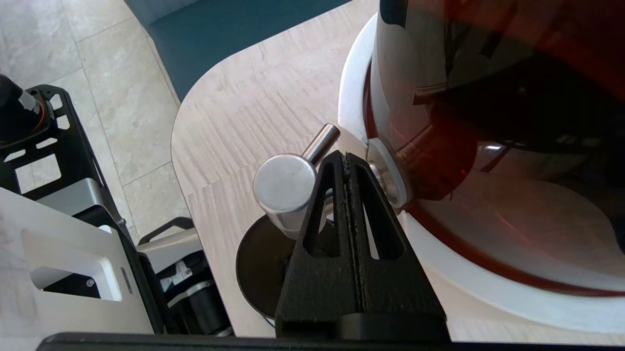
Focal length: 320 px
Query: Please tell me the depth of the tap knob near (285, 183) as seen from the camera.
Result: The depth is 11.9 centimetres.
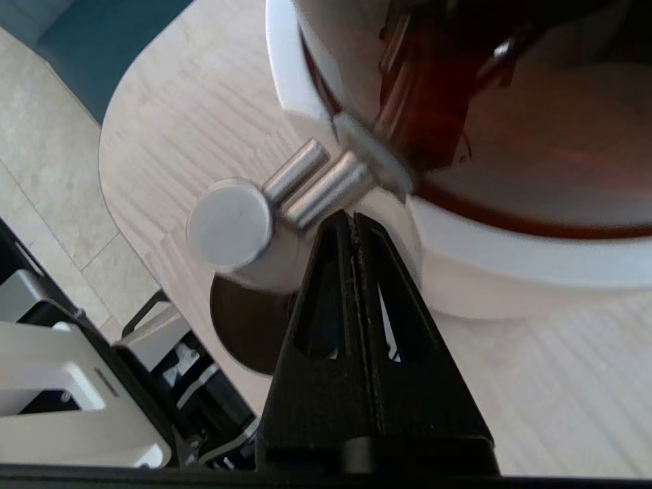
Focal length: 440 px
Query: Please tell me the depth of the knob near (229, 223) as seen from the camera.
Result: The depth is 11.3 centimetres.
